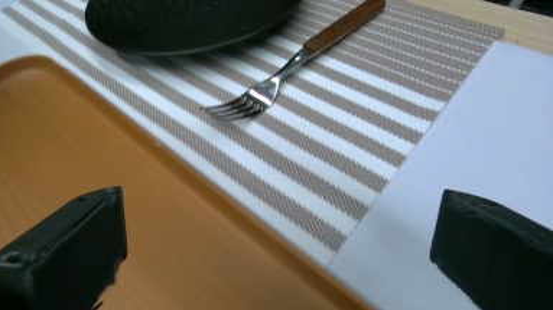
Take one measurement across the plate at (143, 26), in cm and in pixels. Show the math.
True size: about 16.1 cm
Opposite edges: (88, 28), (273, 28)
Apparent size = 273 - 88 = 185 px
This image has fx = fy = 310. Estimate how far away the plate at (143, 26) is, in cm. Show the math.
Depth = focal length * true size / apparent size = 310 * 16.1 / 185 = 27.0 cm
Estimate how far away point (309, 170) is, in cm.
19.2
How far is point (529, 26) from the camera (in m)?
0.260
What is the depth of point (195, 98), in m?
0.240
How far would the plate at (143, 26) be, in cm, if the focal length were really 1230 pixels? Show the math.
Depth = focal length * true size / apparent size = 1230 * 16.1 / 185 = 107.0 cm
